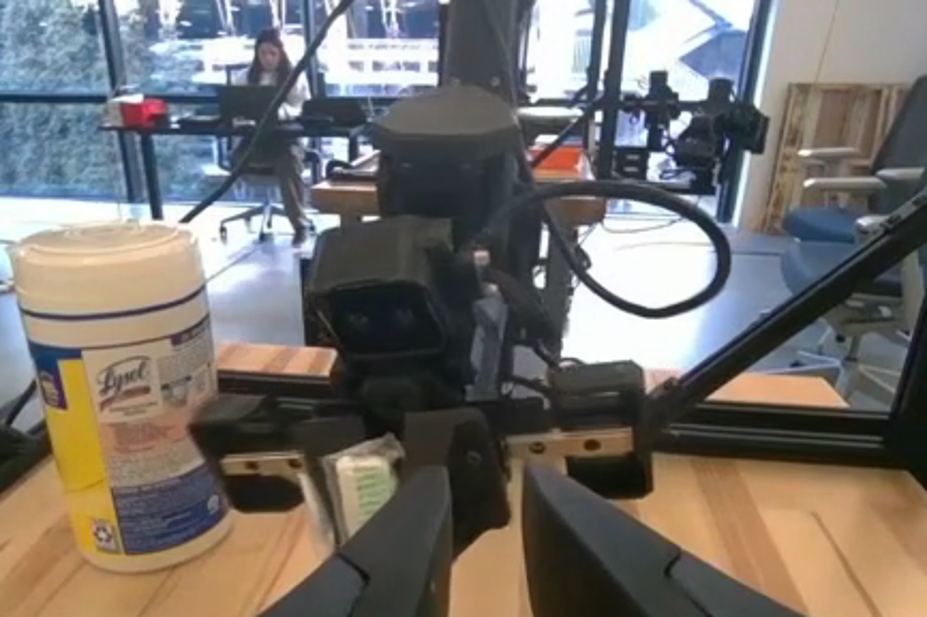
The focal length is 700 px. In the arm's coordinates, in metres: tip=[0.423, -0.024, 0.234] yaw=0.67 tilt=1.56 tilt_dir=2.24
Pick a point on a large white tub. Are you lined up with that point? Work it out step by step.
Large white tub: pixel (127, 397)
Going straight down, the gripper lands: below the image
Offset right in the image ≈ -0.187 m
Offset up in the image ≈ 0.281 m
Image right, in the arm's axes = (cos(yaw), sin(yaw)) = (cos(0.67), sin(0.67)) = (0.784, 0.621)
Image up, in the arm's axes = (-sin(yaw), cos(yaw)) = (-0.621, 0.784)
Move = offset right × image right + offset up × image up = -0.187 × (0.784, 0.621) + 0.281 × (-0.621, 0.784) = (-0.321, 0.104) m
Target = tip + move = (0.423, -0.024) + (-0.321, 0.104) = (0.102, 0.080) m
Distance to move = √((-0.321)² + 0.104²) = 0.337 m
Lined up (within 0.02 m)? 0.337 ≥ 0.02, so no
